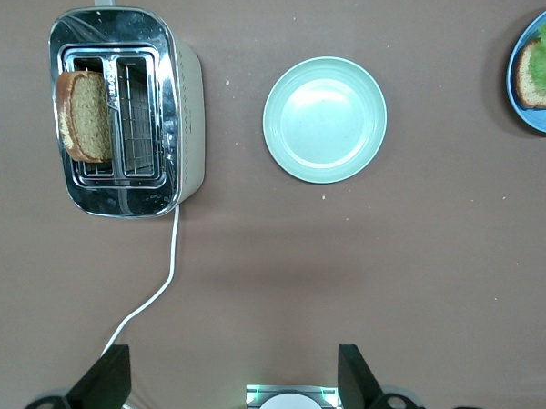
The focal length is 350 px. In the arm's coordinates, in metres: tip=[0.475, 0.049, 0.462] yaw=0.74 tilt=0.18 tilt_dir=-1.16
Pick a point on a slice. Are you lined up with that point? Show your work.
Slice: pixel (82, 96)
Where the gripper would land: (267, 184)
Offset right in the picture ≈ -0.203 m
Offset up in the picture ≈ 0.137 m
Picture right, in the arm's axes = (cos(yaw), sin(yaw)) = (cos(0.74), sin(0.74)) = (0.738, 0.674)
Picture up, in the arm's axes = (-sin(yaw), cos(yaw)) = (-0.674, 0.738)
Move = offset right × picture right + offset up × picture up = -0.203 × (0.738, 0.674) + 0.137 × (-0.674, 0.738) = (-0.242, -0.036) m
Target = tip + move = (0.475, 0.049) + (-0.242, -0.036) = (0.233, 0.013) m
Length of the move = √((-0.242)² + (-0.036)²) = 0.245 m
Lined up (within 0.02 m)? 0.245 ≥ 0.02, so no
